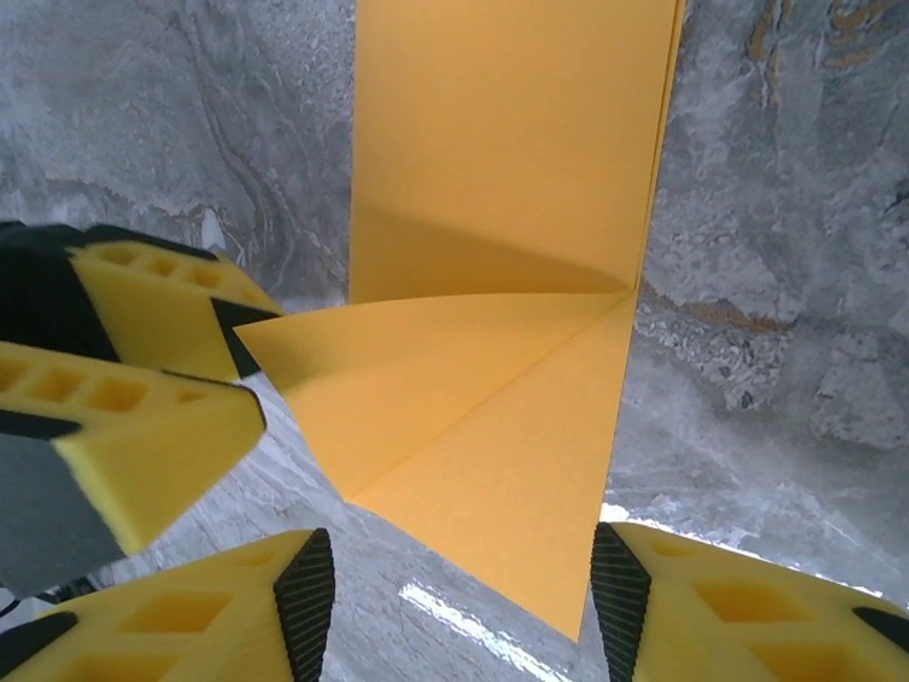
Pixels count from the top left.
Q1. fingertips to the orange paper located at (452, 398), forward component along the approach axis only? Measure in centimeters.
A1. 6.6

